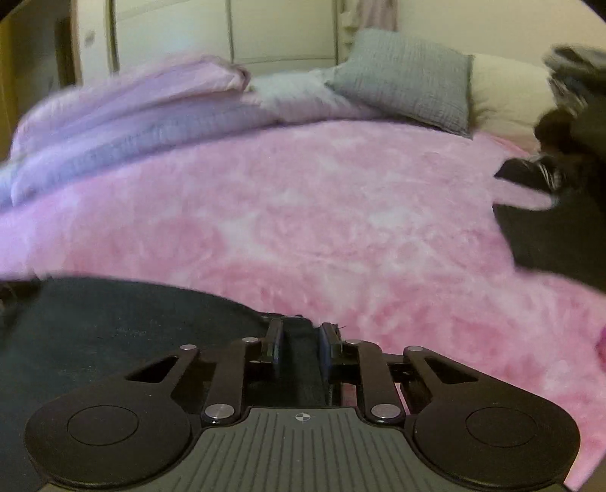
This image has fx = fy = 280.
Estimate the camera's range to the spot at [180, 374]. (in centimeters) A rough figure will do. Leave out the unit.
7
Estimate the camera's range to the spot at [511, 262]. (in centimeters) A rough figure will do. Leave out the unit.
21
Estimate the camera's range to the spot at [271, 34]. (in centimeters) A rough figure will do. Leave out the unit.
160
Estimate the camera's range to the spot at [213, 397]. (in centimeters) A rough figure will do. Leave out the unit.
6
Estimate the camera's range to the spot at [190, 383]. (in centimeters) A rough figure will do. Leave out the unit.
7
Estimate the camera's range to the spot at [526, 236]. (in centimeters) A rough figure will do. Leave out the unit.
22
